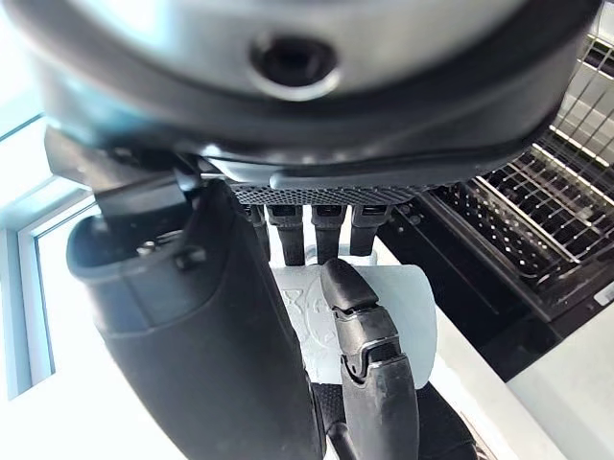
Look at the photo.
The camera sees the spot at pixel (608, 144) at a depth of 17.1 in.
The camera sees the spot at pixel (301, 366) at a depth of 3.4 in.
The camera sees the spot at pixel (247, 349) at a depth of 2.6 in.
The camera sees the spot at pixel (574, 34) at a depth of 1.7 in.
